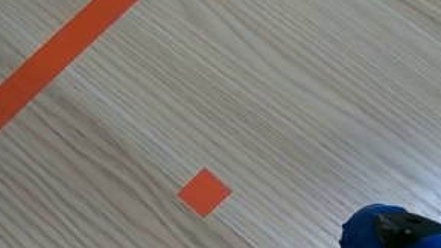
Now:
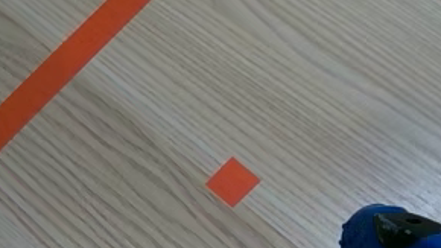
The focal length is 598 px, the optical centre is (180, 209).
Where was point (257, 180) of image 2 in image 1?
[228, 191]
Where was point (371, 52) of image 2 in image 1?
[342, 68]
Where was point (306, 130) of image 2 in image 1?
[277, 142]
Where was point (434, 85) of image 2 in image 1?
[401, 102]
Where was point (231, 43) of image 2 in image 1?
[205, 55]
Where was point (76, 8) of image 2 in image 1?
[52, 15]
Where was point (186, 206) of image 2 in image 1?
[157, 215]
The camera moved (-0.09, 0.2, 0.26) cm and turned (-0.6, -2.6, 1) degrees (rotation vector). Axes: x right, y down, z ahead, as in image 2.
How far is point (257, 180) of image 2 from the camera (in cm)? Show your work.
Match in image 1: (228, 191)
Lens distortion: small
Without the rotation = (228, 191) rotated by (0.6, 2.6, -1) degrees = (255, 184)
Parallax in y = 184 − 180 = 4 px, too small to triangulate
Depth by eye ≈ 29.7 cm
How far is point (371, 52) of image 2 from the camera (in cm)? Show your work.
Match in image 1: (342, 68)
Lens distortion: small
Without the rotation = (342, 68) rotated by (0.6, 2.6, -1) degrees = (369, 56)
Parallax in y = 56 − 52 = 4 px, too small to triangulate
Depth by eye ≈ 31.0 cm
